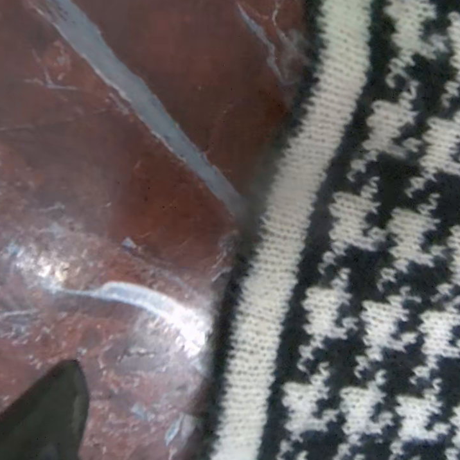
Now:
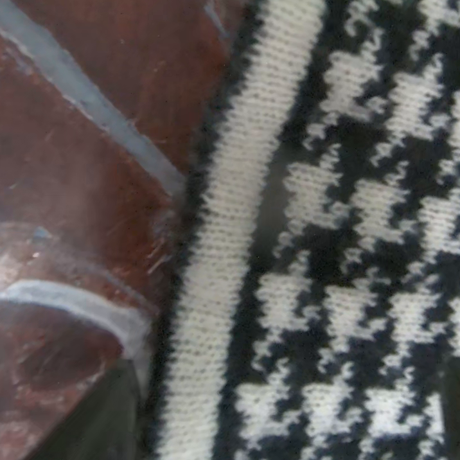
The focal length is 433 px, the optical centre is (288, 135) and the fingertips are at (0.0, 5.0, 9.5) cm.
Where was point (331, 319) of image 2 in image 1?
[367, 330]
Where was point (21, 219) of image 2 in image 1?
[113, 231]
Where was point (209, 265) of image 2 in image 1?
[264, 277]
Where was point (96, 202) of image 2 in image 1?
[172, 219]
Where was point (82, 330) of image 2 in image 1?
[156, 326]
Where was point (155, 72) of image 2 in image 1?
[224, 113]
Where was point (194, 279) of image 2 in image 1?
[251, 288]
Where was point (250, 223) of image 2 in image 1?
[299, 243]
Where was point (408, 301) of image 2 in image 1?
[437, 318]
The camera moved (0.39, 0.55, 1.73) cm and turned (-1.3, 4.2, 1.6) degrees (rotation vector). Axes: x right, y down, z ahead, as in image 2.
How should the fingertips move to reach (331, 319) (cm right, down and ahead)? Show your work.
Same point in image 1: (367, 330)
Lens distortion: small
Corrected for the turn = (367, 330) rotated by (1.3, -4.2, -1.6) degrees = (339, 314)
Parallax in x = 339 − 331 = 8 px, too small to triangulate
Depth by eye ≈ 10.9 cm
Right of the camera ≈ 1.1 cm
Down from the camera ≈ 4.3 cm
From the fingertips = (right, down, depth) − fingertips = (1.1, 4.3, 10.9) − (0.0, 5.0, 9.5) = (1.1, -0.7, 1.4) cm
Is that point where the fingertips would close? no
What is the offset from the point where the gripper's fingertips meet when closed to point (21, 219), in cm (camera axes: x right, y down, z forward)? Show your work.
Same point in image 1: (113, 231)
Lens distortion: small
Corrected for the turn = (113, 231) rotated by (1.3, -4.2, -1.6) degrees = (79, 229)
Parallax in x = 79 − 21 = 58 px
Pixels from centre = 79 − 288 = -209 px
Depth = (focal length × move right − pixels from centre × move ahead) ÷ parallax = (433 × 0.39 − (-209) × 1.73) ÷ 58 = (168.87 − (-361.57)) ÷ 58 = 530.44 ÷ 58 = 9.1 cm
Right of the camera = (x − centre x) × depth ÷ focal length = (21 − 288) × 9.1 ÷ 433 = -5.6 cm
Down from the camera = (y − centre y) × depth ÷ focal length = (219 − 135) × 9.1 ÷ 433 = 1.8 cm
From the fingertips = (right, down, depth) − fingertips = (-5.6, 1.8, 9.1) − (0.0, 5.0, 9.5) = (-5.6, -3.2, -0.4) cm
Is that point where the fingertips would close? no
